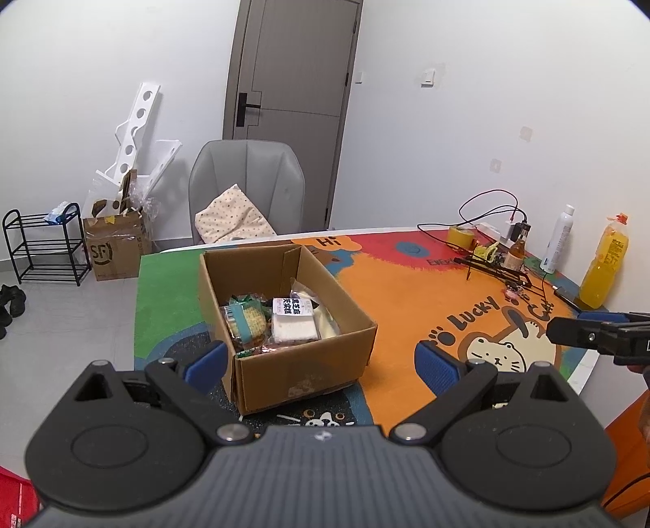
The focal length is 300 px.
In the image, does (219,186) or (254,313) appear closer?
(254,313)

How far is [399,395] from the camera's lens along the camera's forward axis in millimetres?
356

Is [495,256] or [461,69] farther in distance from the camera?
[461,69]

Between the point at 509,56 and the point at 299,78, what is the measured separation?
55.11 inches

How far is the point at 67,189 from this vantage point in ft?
4.671

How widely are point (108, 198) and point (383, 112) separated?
1737 mm

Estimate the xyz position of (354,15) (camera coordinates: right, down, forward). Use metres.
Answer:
(0.238, -1.898, 1.630)

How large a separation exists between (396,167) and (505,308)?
125.9 cm

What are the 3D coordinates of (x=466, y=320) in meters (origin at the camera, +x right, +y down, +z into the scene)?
(0.271, 0.091, 0.519)

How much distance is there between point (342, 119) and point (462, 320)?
6.493 ft

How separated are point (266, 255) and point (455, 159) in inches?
46.21

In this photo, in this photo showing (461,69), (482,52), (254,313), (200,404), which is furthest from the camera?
(461,69)

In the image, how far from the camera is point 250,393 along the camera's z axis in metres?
0.271

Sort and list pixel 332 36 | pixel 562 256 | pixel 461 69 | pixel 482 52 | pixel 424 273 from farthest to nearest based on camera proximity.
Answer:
pixel 332 36
pixel 461 69
pixel 482 52
pixel 562 256
pixel 424 273

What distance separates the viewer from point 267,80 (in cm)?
170.2

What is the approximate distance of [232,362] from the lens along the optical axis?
25.4 cm

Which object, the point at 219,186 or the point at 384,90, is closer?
the point at 219,186

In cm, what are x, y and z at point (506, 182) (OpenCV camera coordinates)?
(73.9, -36.1, 101.7)

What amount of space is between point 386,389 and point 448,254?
0.527 m

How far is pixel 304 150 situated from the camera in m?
2.083

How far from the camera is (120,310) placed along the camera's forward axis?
1.398 meters

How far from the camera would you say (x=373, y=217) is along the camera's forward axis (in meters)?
1.897

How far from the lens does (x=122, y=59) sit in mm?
1205
